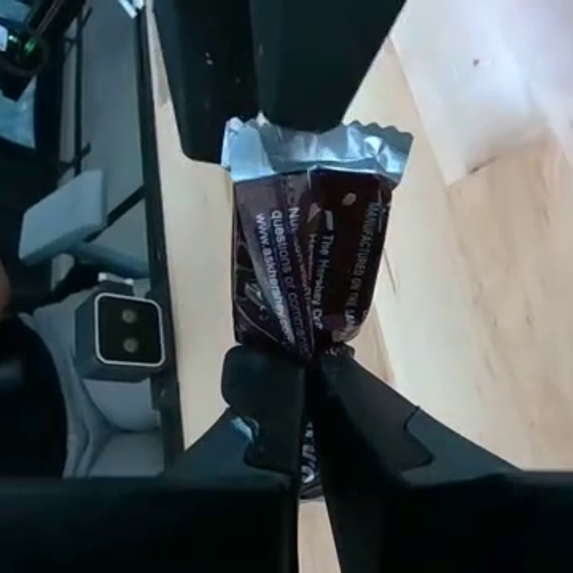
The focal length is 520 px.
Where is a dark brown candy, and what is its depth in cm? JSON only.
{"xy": [309, 214], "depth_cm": 8.7}
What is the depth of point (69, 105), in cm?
288.9
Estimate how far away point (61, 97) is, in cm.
292.2
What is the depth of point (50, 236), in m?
0.831
